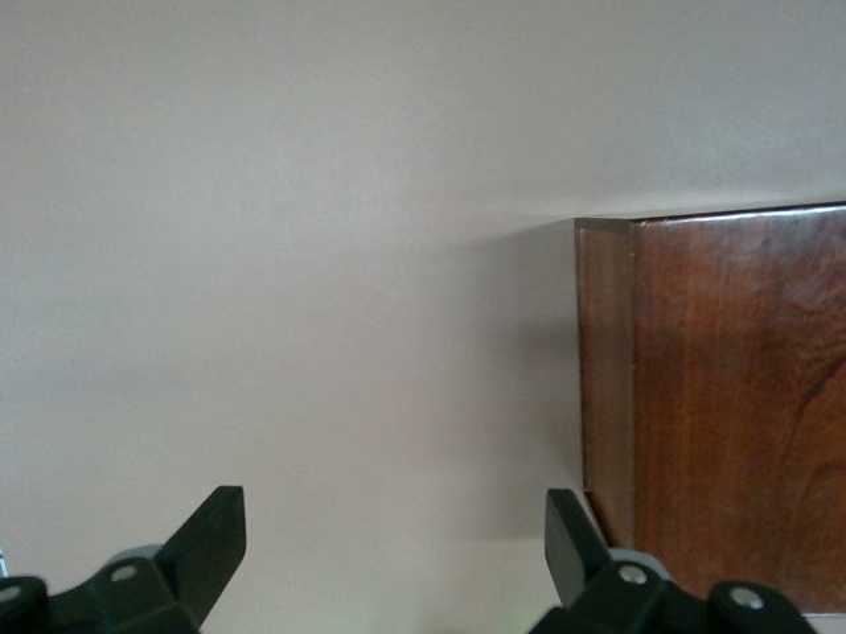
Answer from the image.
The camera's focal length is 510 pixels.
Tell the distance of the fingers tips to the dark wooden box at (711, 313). About 32.6 centimetres.
